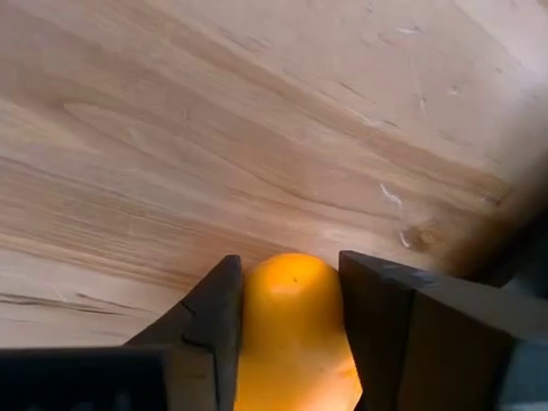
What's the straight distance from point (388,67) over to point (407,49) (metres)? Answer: Around 0.007 m.
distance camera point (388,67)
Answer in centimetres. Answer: Around 10.9 cm.
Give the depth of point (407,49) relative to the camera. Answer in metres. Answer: Around 0.107 m.
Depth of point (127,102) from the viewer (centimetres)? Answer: Around 9.3 cm.
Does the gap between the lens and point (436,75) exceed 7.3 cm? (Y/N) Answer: Y.
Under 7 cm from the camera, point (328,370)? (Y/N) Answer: N.
